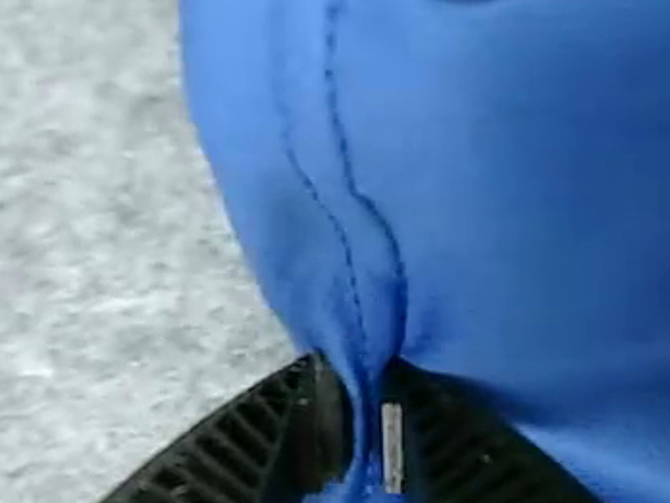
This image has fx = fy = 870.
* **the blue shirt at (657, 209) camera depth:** 4.0 inches
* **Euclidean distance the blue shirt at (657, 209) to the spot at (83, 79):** 2.7 inches
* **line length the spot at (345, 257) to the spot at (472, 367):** 0.9 inches
